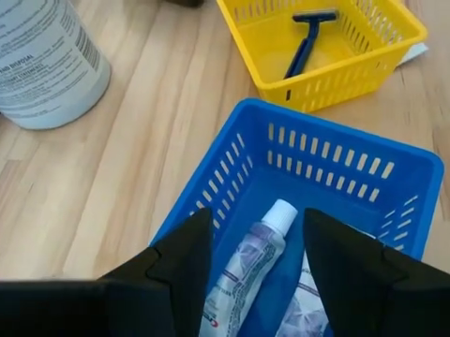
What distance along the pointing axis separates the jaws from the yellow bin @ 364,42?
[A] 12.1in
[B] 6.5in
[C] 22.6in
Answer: [B] 6.5in
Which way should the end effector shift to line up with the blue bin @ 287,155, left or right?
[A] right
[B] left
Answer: [A] right
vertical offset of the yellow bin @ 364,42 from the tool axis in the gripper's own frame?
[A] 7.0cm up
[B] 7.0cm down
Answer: [A] 7.0cm up
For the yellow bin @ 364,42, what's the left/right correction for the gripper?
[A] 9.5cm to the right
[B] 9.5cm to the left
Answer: [A] 9.5cm to the right
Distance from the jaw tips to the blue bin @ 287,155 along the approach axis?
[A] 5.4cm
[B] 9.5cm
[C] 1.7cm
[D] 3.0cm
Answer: [B] 9.5cm
